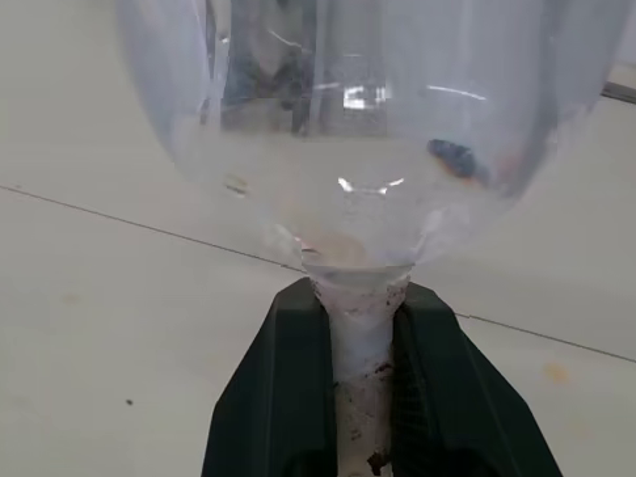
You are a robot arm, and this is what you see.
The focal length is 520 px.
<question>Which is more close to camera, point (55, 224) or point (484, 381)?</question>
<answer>point (484, 381)</answer>
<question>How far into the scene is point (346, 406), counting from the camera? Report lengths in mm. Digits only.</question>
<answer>78</answer>
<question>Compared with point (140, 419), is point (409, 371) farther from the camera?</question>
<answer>no</answer>
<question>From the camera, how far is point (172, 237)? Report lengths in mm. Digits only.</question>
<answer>200</answer>
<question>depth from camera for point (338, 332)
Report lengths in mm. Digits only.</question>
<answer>77</answer>
